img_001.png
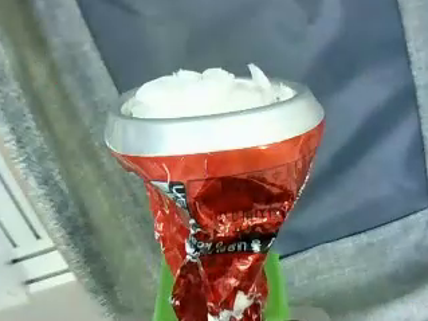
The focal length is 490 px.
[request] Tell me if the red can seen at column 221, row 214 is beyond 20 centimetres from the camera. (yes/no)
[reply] No.
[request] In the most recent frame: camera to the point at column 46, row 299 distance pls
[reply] ~51.9 centimetres.
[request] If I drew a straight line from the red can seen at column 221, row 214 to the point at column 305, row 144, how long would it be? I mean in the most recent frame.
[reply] ~2.3 centimetres.
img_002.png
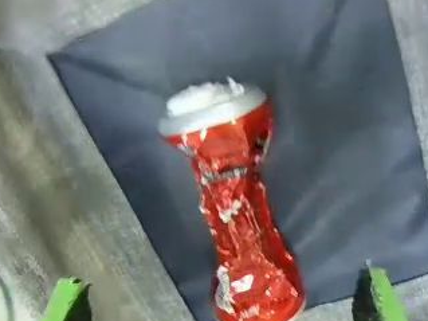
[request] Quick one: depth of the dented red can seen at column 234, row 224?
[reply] ~21.5 centimetres.
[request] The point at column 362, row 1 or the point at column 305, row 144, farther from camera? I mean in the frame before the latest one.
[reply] The point at column 362, row 1.
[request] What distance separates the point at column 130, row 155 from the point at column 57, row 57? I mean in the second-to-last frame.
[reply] ~16.6 centimetres.
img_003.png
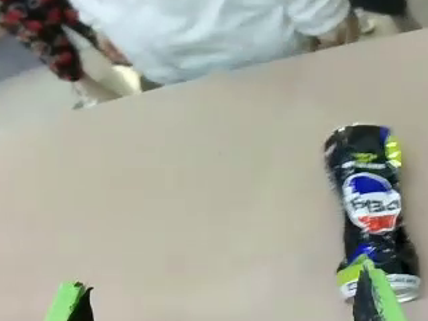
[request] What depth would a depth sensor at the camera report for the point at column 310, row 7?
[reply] ~46.5 centimetres.
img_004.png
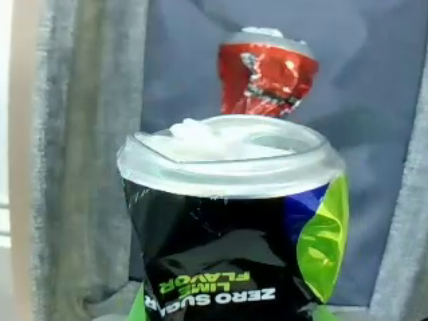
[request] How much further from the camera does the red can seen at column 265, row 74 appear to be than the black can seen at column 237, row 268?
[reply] ~10.0 centimetres.
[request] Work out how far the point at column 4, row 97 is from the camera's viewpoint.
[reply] ~41.9 centimetres.
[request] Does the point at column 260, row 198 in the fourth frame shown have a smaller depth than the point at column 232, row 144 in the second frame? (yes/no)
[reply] Yes.
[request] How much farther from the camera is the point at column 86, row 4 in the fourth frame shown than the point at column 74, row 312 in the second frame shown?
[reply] 11.7 centimetres.
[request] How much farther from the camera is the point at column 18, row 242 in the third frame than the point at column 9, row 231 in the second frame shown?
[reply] 33.0 centimetres.
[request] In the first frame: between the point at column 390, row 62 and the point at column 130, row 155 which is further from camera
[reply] The point at column 390, row 62.
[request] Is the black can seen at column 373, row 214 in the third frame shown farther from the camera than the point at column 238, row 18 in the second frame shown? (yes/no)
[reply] Yes.
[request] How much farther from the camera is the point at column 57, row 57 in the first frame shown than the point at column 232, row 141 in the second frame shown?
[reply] 4.9 centimetres.
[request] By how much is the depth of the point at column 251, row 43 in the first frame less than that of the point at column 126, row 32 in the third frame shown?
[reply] 27.1 centimetres.
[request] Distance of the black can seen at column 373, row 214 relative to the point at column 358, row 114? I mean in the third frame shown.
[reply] ~12.0 centimetres.
